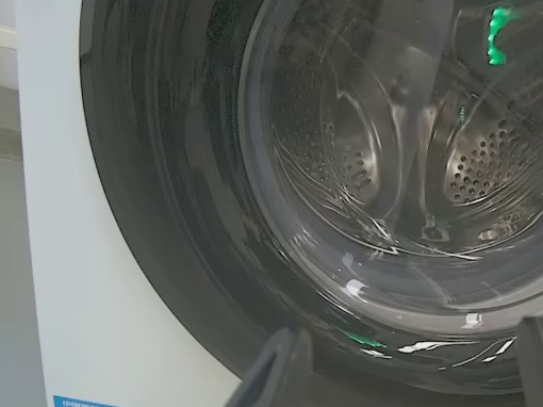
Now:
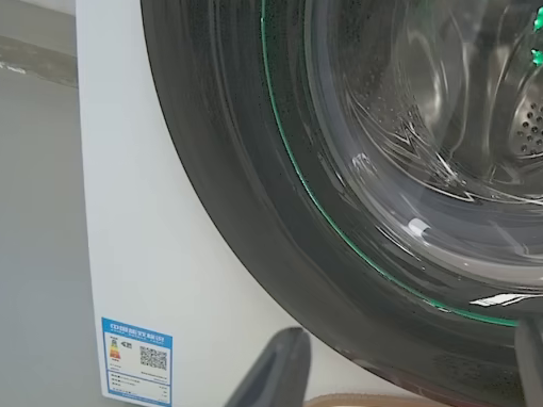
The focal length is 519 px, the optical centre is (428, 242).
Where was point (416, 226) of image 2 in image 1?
[353, 286]
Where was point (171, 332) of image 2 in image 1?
[125, 404]
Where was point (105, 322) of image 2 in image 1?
[57, 399]
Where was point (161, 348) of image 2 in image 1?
out of view
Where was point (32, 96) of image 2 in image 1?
out of view
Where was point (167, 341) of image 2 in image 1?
out of view
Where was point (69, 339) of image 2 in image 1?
out of view
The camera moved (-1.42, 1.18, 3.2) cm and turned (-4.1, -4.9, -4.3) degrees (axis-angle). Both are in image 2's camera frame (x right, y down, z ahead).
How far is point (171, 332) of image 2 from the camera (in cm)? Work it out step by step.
Match in image 1: (125, 404)
Lens distortion: small
Corrected for the turn = (125, 404) rotated by (4.1, 4.9, 4.3) degrees = (177, 338)
Shift in x = 177 - 171 = 6 px, too small to triangulate
Depth by eye ≈ 45.8 cm
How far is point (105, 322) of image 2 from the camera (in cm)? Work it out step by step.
Match in image 1: (57, 399)
Lens distortion: too large to triangulate
Depth by eye ≈ 45.5 cm
